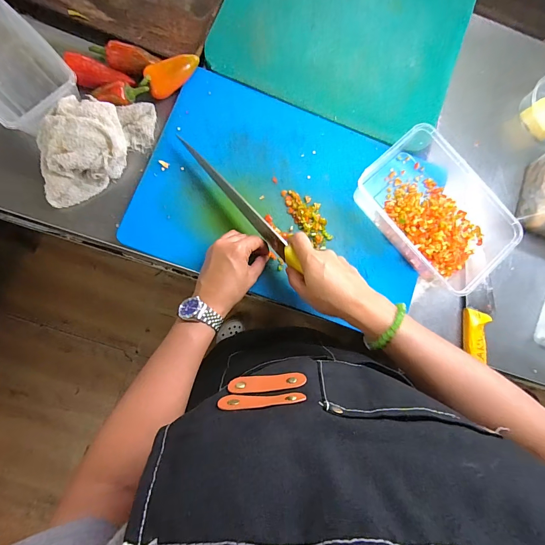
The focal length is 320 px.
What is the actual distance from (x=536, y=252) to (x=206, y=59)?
0.633 meters

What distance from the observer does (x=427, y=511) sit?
5.85 inches

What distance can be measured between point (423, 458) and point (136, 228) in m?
0.437

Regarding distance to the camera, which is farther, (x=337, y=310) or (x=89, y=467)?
(x=337, y=310)

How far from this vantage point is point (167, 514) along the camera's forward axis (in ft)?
0.507

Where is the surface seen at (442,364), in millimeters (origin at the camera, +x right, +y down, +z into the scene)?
(165, 90, 311)

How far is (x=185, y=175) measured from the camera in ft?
1.573

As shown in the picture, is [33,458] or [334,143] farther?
[33,458]

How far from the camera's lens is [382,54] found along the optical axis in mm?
532

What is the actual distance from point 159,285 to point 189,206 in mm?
915

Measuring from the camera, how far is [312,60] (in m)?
0.521

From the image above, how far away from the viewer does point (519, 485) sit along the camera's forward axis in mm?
157

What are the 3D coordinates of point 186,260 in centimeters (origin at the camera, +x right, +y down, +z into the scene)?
(-12.9, -1.8, 48.0)

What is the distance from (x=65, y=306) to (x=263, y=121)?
46.48 inches

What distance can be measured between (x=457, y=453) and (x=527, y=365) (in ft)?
1.579

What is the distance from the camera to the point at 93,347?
1.279 metres

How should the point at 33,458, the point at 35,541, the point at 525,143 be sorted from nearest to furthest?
the point at 35,541 → the point at 525,143 → the point at 33,458

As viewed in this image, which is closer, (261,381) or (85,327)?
(261,381)

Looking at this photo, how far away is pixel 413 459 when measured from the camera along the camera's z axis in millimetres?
177

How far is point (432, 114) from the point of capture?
51.6cm

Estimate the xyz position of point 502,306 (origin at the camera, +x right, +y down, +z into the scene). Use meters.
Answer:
(0.382, 0.057, 0.531)

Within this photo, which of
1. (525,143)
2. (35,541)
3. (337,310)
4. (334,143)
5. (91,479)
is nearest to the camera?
(35,541)

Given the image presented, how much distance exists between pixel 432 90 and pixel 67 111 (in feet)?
1.815
